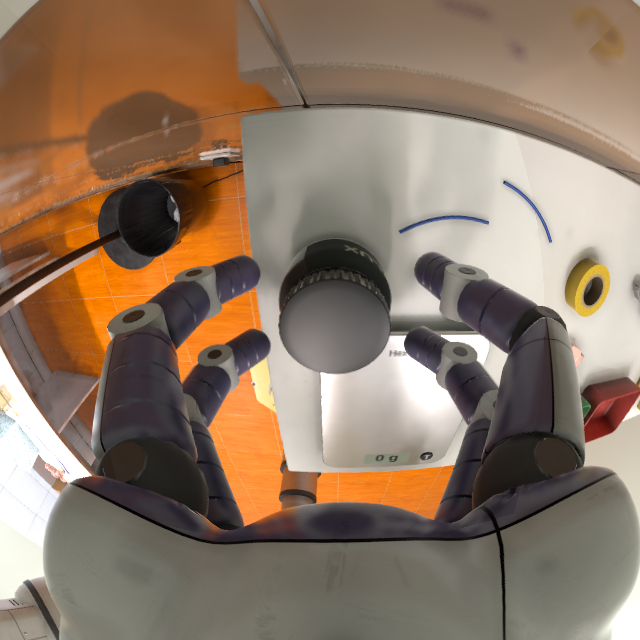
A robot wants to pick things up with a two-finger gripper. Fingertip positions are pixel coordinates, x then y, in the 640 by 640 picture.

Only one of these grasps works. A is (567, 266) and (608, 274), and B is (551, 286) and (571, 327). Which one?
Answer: A

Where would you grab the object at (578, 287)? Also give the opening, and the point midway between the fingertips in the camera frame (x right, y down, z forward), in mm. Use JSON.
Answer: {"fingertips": [[567, 316], [600, 252]], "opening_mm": 83, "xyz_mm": [290, -38, 216]}

